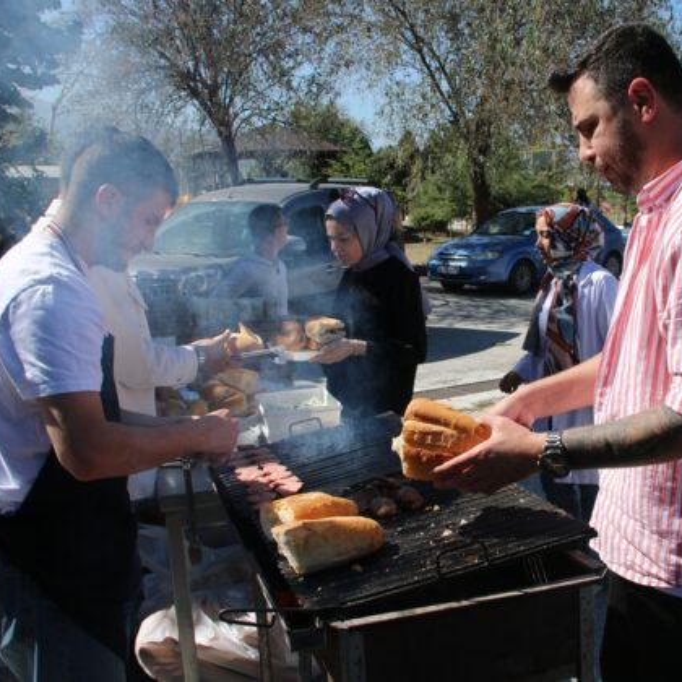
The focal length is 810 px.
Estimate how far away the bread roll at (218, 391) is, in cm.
385.7
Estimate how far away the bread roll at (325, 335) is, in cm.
401.0
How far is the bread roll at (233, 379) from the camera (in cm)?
393.4
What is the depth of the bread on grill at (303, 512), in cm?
231.6
